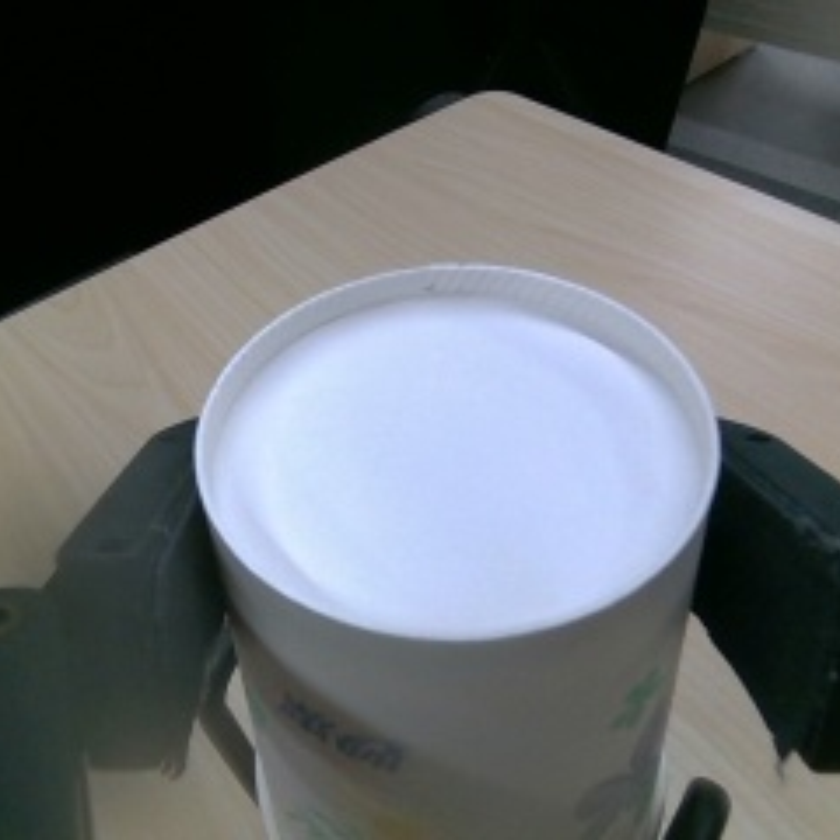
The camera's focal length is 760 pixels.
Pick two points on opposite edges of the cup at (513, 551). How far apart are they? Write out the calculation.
True size ≈ 4.5 cm
Edges: (218, 551), (698, 551)
Size in pixels = 698 − 218 = 480 px
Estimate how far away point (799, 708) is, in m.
0.075
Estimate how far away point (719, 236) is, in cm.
41.6
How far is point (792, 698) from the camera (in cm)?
7.6
